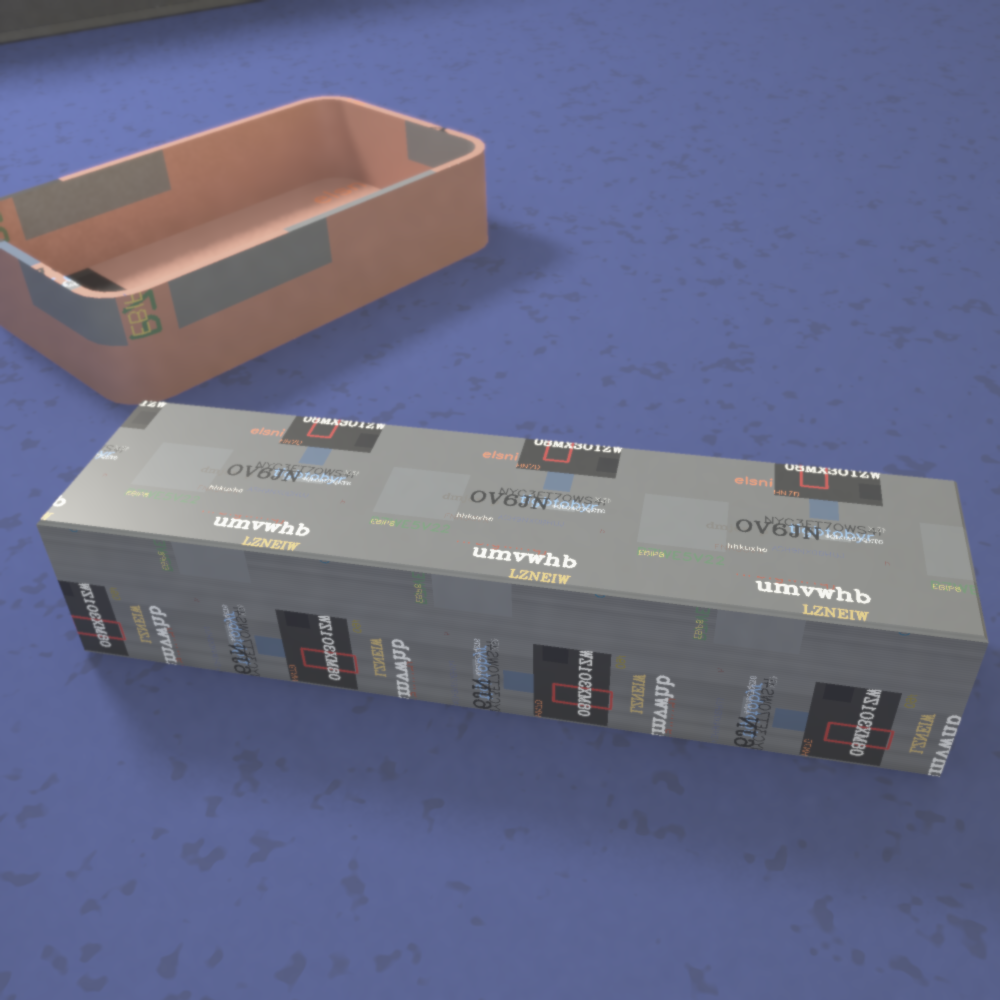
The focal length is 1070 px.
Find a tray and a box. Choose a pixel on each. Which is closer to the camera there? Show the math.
Tray: at (224, 211), depth ≈ 40.5 cm
Box: at (533, 578), depth ≈ 19.1 cm
Depths: 19.1 < 40.5
Closer to the camera: box
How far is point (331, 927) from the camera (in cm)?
17.9
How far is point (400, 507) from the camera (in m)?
0.208
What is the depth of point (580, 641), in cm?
19.7
